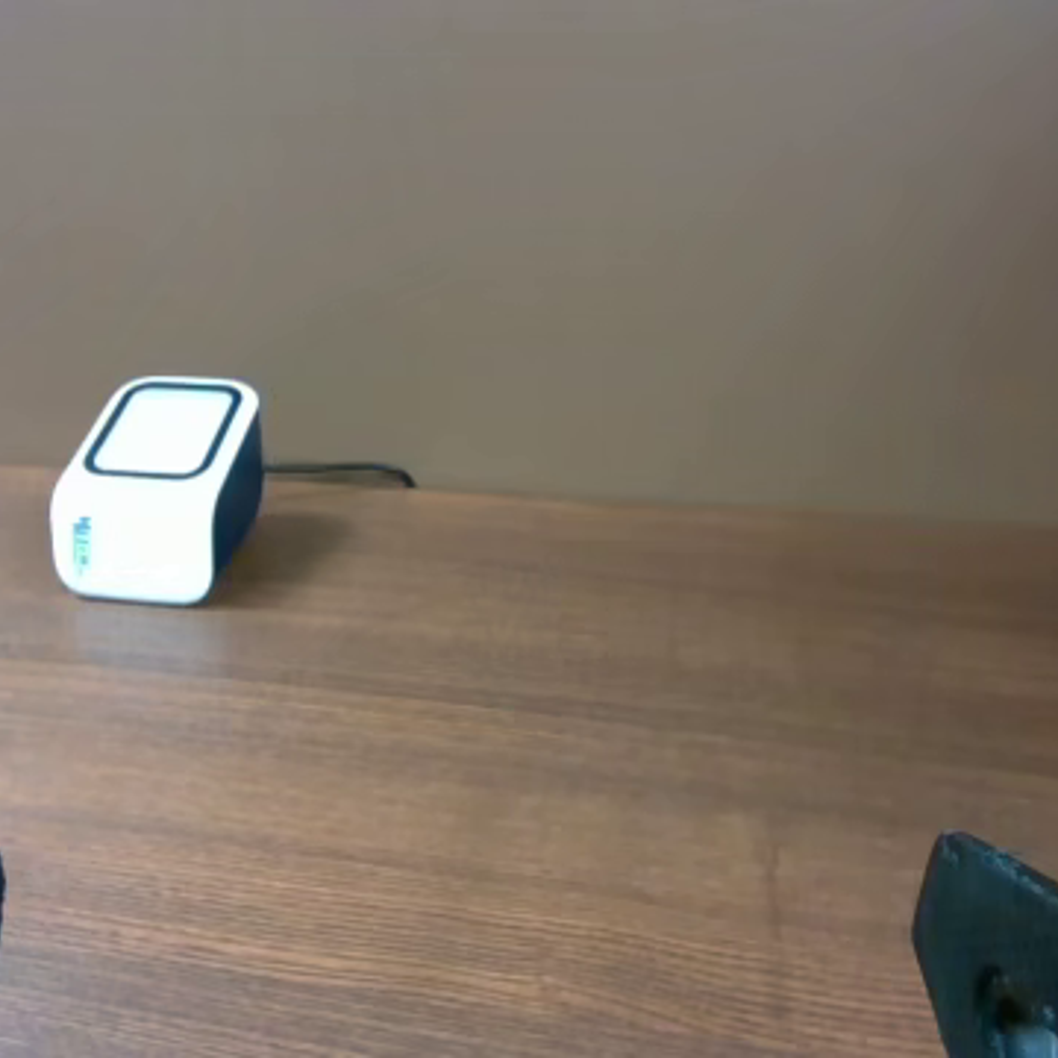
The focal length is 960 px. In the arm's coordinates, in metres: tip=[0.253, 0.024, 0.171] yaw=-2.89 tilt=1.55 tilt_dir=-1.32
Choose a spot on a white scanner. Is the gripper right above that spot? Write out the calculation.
White scanner: pixel (157, 489)
Where the gripper would land: below the image
Error right in the image ≈ -0.154 m
Error up in the image ≈ 0.374 m
Image right, in the arm's axes = (cos(yaw), sin(yaw)) = (cos(-2.89), sin(-2.89)) = (-0.969, -0.249)
Image up, in the arm's axes = (-sin(yaw), cos(yaw)) = (0.249, -0.969)
Move = error right * image right + error up * image up = -0.154 * (-0.969, -0.249) + 0.374 * (0.249, -0.969) = (0.242, -0.324) m
New position = tip + move = (0.253, 0.024) + (0.242, -0.324) = (0.495, -0.300) m
Distance to move = sqrt(0.242^2 + (-0.324)^2) = 0.404 m
Lined up (within 0.02 m)? 0.404 >= 0.02, so no
